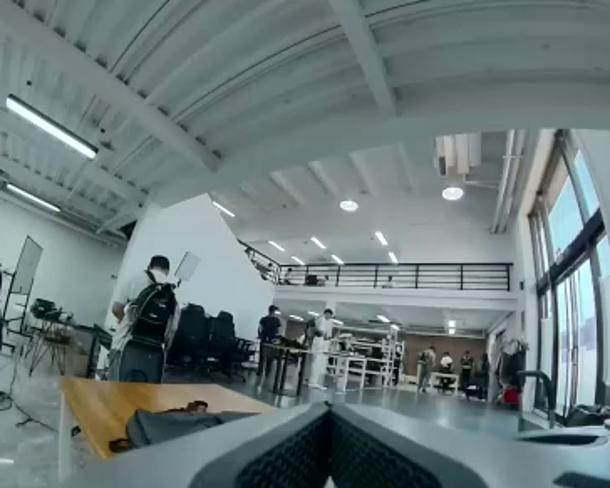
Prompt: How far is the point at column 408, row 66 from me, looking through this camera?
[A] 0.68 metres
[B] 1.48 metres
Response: [B] 1.48 metres

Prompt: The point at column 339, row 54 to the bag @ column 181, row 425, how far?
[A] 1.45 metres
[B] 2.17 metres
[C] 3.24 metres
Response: [B] 2.17 metres

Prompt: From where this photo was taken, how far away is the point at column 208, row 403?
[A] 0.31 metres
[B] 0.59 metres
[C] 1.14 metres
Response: [C] 1.14 metres

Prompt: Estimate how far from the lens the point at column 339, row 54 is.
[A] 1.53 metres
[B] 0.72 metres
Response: [A] 1.53 metres

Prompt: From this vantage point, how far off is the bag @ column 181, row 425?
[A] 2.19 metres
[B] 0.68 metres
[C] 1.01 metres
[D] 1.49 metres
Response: [B] 0.68 metres

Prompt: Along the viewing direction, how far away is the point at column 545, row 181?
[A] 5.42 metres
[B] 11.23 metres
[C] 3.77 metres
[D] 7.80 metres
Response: [C] 3.77 metres

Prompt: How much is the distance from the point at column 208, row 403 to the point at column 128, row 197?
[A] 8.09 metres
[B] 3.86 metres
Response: [B] 3.86 metres

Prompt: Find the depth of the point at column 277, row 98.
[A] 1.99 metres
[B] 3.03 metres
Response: [A] 1.99 metres

